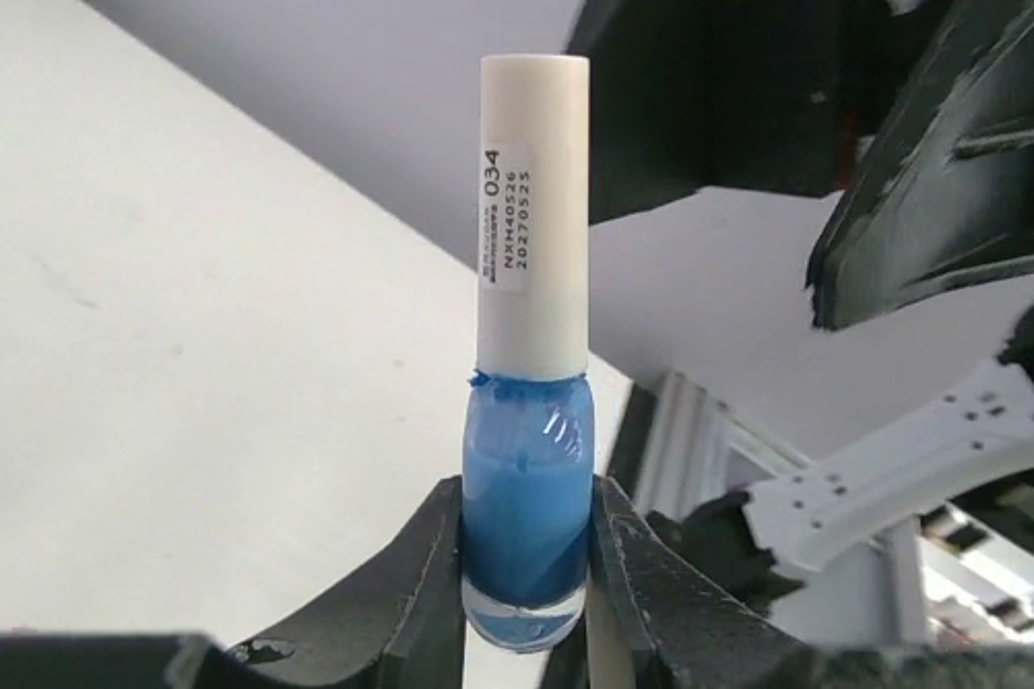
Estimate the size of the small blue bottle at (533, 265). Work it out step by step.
Actual span ≈ 8.7 cm
Edges: (523, 651), (539, 57)
Span in pixels = sqrt((539 - 523)^2 + (651 - 57)^2) = 594 px
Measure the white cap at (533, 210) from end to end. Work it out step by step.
Actual span ≈ 4.2 cm
Edges: (532, 378), (535, 56)
Span in pixels = sqrt((535 - 532)^2 + (378 - 56)^2) = 322 px
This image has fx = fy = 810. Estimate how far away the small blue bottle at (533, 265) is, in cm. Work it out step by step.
Distance = focal length * actual span / span in pixels = 810 * 8.7 / 594 = 11.9 cm
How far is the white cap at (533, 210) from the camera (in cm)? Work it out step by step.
Distance = focal length * actual span / span in pixels = 810 * 4.2 / 322 = 10.6 cm
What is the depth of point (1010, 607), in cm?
85.0
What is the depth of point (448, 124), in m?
0.784
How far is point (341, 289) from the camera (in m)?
0.701
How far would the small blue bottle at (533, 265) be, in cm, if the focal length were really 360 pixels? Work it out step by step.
Distance = focal length * actual span / span in pixels = 360 * 8.7 / 594 = 5.3 cm
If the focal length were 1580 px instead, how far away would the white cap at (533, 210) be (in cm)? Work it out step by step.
Distance = focal length * actual span / span in pixels = 1580 * 4.2 / 322 = 20.6 cm
